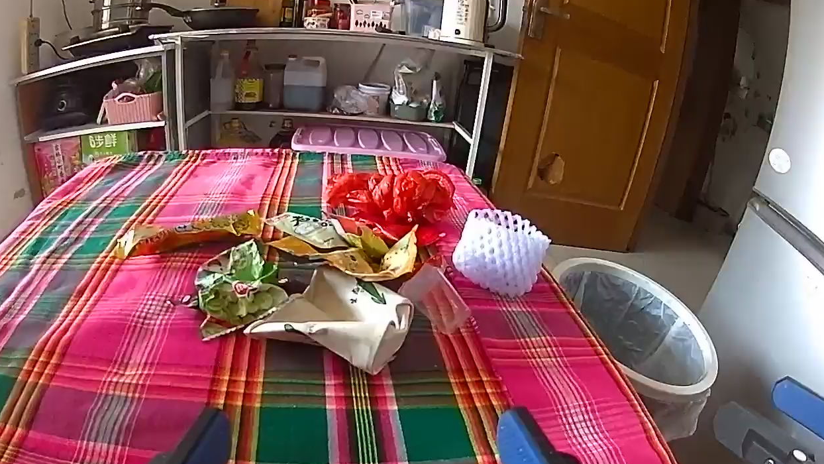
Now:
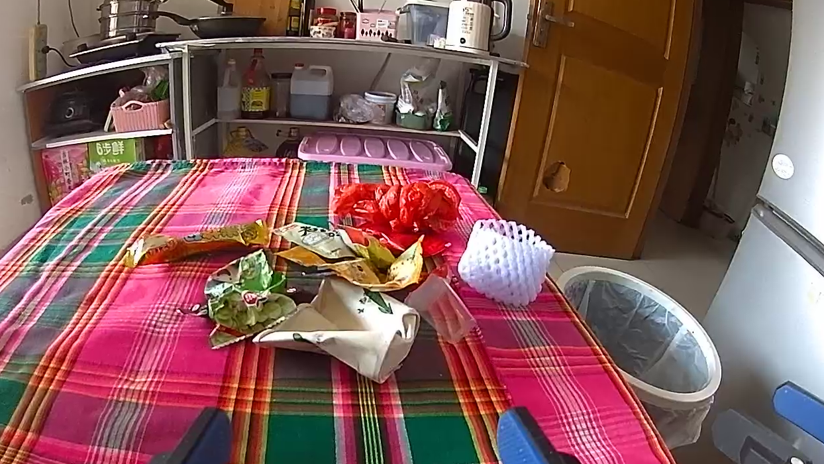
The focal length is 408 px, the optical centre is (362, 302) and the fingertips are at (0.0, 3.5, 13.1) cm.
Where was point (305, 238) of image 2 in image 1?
[297, 228]
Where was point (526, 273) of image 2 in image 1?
[521, 263]
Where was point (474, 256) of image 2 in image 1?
[469, 246]
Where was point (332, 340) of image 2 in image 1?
[324, 331]
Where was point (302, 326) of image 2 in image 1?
[293, 316]
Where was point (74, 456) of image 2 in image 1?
[63, 451]
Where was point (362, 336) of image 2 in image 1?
[355, 326]
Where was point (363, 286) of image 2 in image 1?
[356, 276]
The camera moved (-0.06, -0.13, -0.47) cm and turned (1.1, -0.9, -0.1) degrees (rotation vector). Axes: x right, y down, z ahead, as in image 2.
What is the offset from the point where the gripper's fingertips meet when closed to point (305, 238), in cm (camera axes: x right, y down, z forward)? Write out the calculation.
Same point in image 1: (297, 228)
Lens distortion: small
Without the rotation = (297, 228) rotated by (-1.1, 0.9, 0.1) degrees = (304, 236)
Parallax in y = 236 - 238 = -2 px, too small to triangulate
Estimated depth ≈ 35.3 cm
Right of the camera ≈ -5.1 cm
Down from the camera ≈ -5.6 cm
From the fingertips = (right, down, depth) - fingertips = (-5.1, -5.6, 35.3) - (0.0, 3.5, 13.1) = (-5.1, -9.1, 22.2) cm
Would the fingertips close on that exact spot? no
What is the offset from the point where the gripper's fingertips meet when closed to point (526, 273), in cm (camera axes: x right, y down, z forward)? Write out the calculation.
Same point in image 1: (521, 263)
Lens distortion: small
Without the rotation = (521, 263) rotated by (-1.1, 0.9, 0.1) degrees = (528, 271)
Parallax in x = 528 - 526 = 2 px, too small to triangulate
Estimated depth ≈ 30.9 cm
Right of the camera ≈ 13.1 cm
Down from the camera ≈ -2.3 cm
From the fingertips = (right, down, depth) - fingertips = (13.1, -2.3, 30.9) - (0.0, 3.5, 13.1) = (13.1, -5.8, 17.8) cm
Would the fingertips close on that exact spot? no
